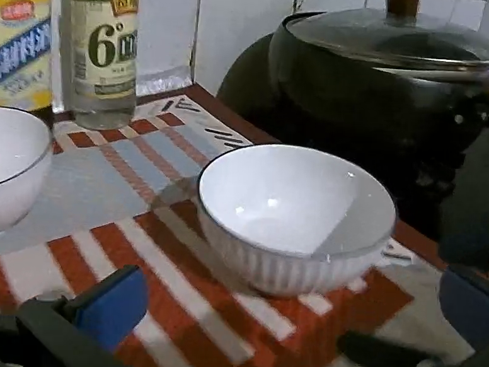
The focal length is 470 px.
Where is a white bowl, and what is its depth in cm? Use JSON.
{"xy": [300, 221], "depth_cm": 31.6}
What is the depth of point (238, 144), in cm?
44.5
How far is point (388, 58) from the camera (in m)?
0.41
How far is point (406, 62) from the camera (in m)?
0.40
